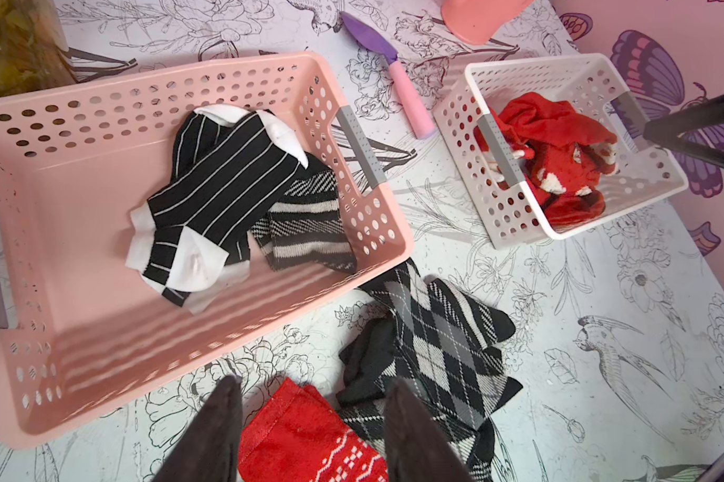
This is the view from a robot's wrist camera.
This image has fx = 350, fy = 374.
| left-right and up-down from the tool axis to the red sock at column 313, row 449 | Left by 0.001m; down by 0.197m. |
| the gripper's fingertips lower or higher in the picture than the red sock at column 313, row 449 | Higher. |
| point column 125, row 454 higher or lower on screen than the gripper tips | Lower. |
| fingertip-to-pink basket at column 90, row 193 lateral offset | Left by 0.200m. |
